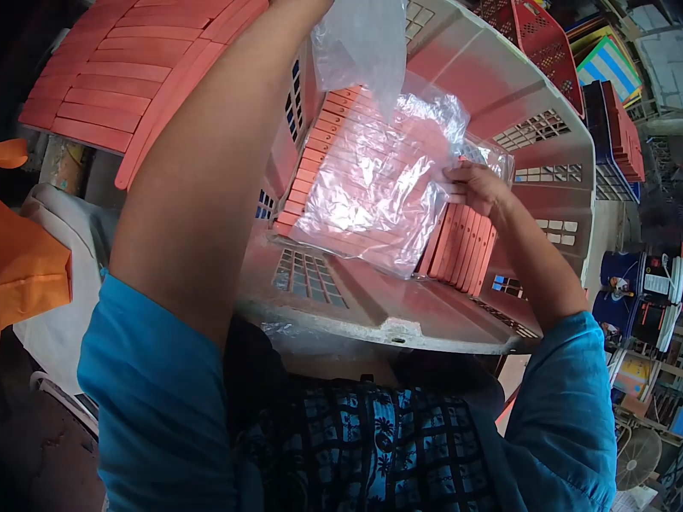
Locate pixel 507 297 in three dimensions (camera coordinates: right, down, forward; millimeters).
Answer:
(342, 85, 461)

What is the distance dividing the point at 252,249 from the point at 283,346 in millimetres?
312

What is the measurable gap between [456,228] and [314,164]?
259mm

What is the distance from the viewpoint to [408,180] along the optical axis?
37.6 cm

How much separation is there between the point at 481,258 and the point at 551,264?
0.199 metres

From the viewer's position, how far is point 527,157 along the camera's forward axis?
41.6 centimetres

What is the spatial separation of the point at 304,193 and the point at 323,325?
217 millimetres

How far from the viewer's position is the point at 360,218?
1.243 ft

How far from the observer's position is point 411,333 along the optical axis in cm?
20.7

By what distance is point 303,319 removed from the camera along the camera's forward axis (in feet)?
0.600

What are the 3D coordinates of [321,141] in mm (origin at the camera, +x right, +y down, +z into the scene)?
(-31, -168, 358)

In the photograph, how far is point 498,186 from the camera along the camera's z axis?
307mm

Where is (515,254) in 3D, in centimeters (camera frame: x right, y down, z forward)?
(23.2, -0.4, 29.5)

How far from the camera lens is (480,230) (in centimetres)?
43.9

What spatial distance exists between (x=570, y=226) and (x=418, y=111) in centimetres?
32.9

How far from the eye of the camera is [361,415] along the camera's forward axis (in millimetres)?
206

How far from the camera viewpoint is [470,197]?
14.52 inches

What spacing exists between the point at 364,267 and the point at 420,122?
25.8 centimetres
